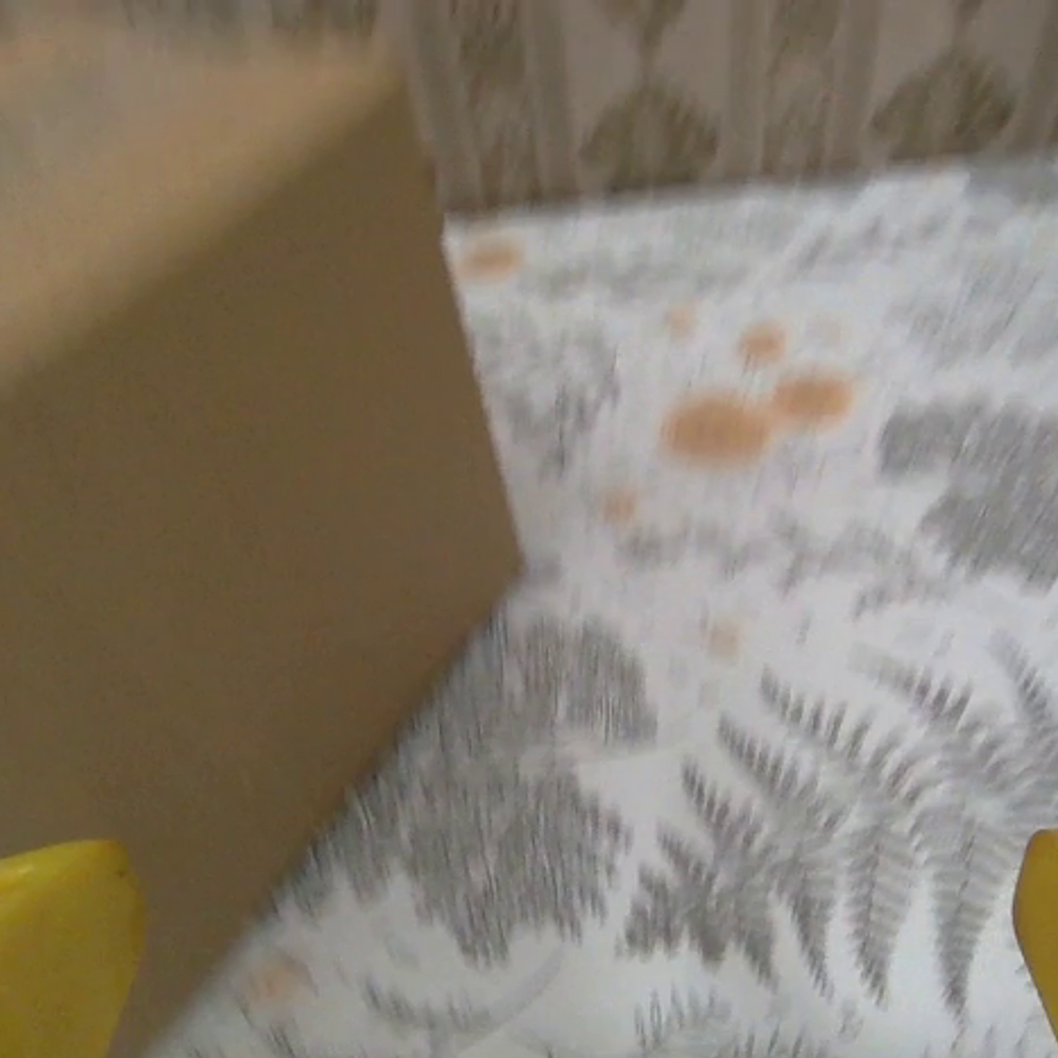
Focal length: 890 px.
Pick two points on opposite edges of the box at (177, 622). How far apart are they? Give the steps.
Actual size ≈ 22.7 cm
Opposite edges: (177, 48), (177, 1007)
Size in pixels = 1007 - 48 = 959 px
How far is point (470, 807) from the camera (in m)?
0.253
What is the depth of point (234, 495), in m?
0.174
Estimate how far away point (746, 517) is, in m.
0.312
